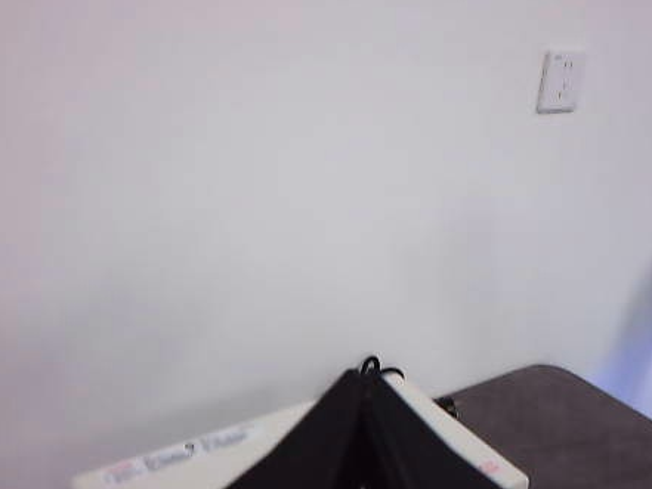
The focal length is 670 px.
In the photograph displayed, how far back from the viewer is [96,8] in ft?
2.138

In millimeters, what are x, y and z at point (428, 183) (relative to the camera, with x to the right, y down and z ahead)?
(145, -86, 947)

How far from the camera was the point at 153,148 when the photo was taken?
0.721 m

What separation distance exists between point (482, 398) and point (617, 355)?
0.435 metres

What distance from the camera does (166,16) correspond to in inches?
27.09

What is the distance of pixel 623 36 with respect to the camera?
108.1cm

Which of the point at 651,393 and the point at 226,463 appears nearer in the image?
the point at 226,463

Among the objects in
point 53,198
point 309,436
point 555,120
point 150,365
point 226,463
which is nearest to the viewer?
point 309,436

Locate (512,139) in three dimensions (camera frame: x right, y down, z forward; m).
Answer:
(0.283, -0.160, 1.011)

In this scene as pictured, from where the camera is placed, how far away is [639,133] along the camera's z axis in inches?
46.49

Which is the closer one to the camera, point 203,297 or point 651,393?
point 203,297

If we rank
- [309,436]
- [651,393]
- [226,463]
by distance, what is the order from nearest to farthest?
[309,436], [226,463], [651,393]

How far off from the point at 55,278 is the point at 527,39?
2.317ft

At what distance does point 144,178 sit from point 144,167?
0.011 metres

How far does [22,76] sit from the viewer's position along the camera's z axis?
2.087 ft

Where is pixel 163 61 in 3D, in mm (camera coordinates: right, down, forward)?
(-165, -187, 700)

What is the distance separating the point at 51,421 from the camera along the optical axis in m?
0.760

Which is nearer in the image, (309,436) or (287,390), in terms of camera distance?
(309,436)

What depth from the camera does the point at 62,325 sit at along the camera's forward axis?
73.1 cm

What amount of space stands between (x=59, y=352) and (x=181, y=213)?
19.7 cm

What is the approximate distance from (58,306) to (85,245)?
71mm

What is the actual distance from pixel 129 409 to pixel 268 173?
32.5 cm

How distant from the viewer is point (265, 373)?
89.9 cm
